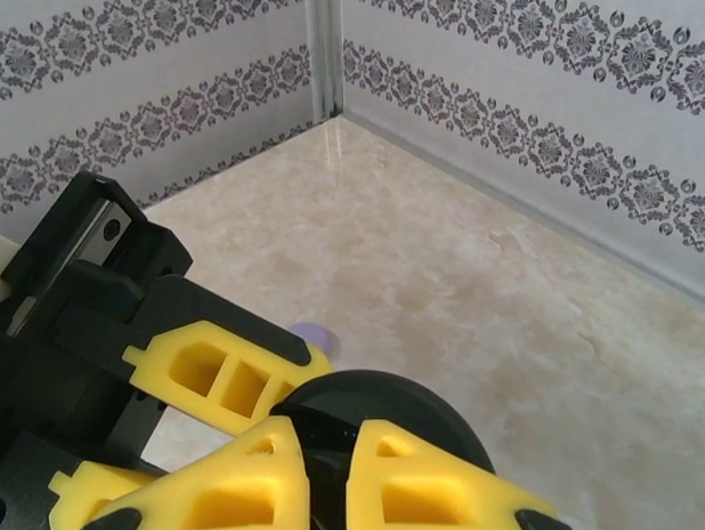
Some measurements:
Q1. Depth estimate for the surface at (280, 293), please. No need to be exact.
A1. I'd say 57 centimetres.

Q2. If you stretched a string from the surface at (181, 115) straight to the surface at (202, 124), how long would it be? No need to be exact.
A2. Best guess: 4 centimetres.

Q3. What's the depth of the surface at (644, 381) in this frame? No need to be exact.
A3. 49 centimetres, roughly.

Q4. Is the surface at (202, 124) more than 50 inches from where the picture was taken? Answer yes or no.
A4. no

